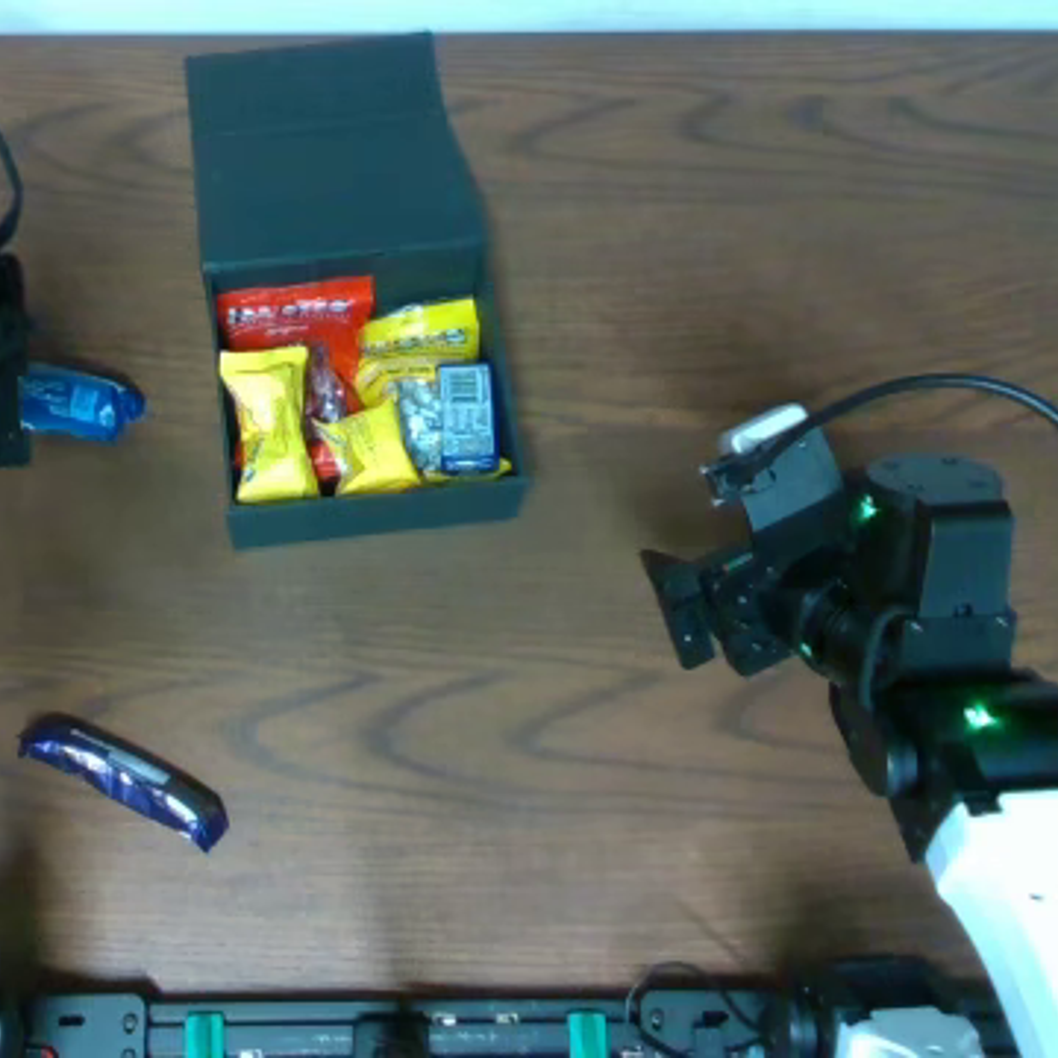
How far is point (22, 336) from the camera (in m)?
0.77
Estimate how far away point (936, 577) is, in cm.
57.5
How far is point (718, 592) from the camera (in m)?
0.70
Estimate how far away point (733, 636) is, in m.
0.71
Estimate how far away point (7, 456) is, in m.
0.78
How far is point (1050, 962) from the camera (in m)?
0.49
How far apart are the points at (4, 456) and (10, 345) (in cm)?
6.5
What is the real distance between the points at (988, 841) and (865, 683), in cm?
9.6
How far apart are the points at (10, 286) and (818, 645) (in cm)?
47.8
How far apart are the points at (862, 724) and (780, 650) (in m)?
0.14
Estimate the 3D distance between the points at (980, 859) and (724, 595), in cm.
20.8
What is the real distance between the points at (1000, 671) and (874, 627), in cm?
5.8
